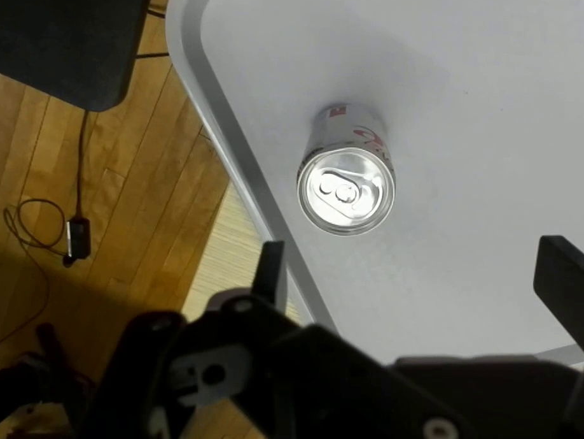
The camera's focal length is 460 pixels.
<question>How far does the camera sit from the tray at (505, 70)?</question>
<answer>12.8 inches</answer>
<question>Give me the width of the silver can at (347, 179), please.</question>
<answer>2.0 inches</answer>
